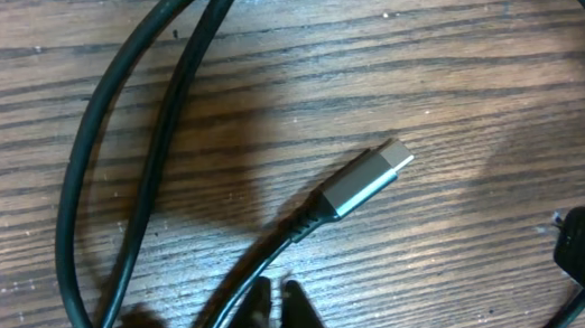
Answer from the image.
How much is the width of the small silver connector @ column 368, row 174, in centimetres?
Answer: 1.2
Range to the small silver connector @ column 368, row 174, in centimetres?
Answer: 10.6
